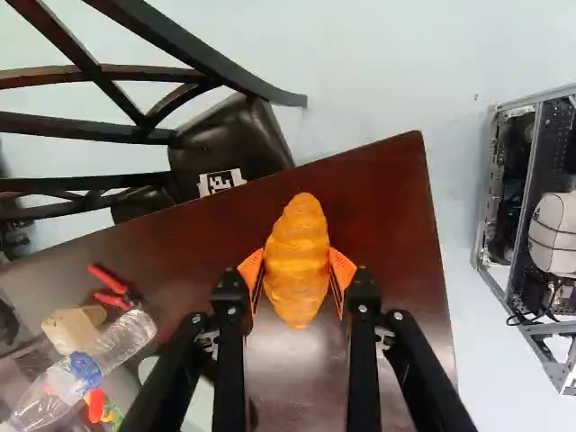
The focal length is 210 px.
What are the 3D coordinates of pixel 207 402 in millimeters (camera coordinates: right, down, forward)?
(-164, 328, 390)

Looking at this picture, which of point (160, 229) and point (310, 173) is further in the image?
point (160, 229)

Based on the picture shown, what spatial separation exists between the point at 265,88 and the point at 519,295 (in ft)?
2.709

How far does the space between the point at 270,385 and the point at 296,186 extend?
0.984ft

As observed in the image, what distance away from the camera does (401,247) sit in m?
0.180

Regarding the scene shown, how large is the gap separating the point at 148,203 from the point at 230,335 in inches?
31.65

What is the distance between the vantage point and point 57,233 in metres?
1.840

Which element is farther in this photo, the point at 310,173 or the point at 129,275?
the point at 129,275

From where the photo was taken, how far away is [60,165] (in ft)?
4.972

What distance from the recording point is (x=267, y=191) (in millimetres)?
209

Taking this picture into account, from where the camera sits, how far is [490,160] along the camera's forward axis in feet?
2.190

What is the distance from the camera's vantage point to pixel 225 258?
0.259 m

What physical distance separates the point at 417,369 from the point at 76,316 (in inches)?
21.37

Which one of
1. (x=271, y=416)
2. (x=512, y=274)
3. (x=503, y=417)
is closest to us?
(x=271, y=416)

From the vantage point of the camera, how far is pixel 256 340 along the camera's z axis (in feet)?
0.952

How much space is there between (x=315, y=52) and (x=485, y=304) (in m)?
1.132

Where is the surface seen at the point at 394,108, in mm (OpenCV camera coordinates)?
(328, -388, 719)

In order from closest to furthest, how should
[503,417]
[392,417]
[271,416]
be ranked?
[392,417]
[271,416]
[503,417]

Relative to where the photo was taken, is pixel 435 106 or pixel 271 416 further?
pixel 435 106

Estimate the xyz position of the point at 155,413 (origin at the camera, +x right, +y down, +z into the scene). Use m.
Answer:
(-0.053, 0.071, 0.079)

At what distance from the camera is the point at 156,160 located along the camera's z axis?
120.1cm

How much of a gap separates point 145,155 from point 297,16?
1043 millimetres

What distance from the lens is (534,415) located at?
3.029 feet
